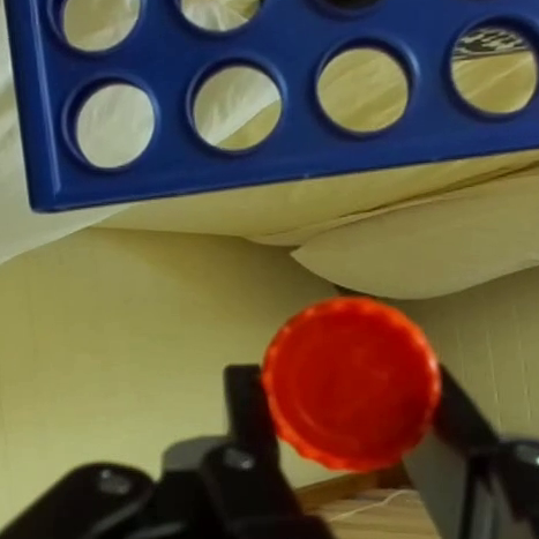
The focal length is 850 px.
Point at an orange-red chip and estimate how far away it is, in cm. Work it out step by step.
Pixel: (351, 373)
Endpoints: (325, 301), (381, 468)
Span in the image = sqrt((381 - 325)^2 + (468 - 301)^2) = 176 px
Actual span ≈ 3.1 cm
Distance from the camera = focal length * actual span / span in the image = 850 * 3.1 / 176 = 15.0 cm
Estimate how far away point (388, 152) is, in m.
0.22
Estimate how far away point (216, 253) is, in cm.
196.2
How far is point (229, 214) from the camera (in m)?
1.63
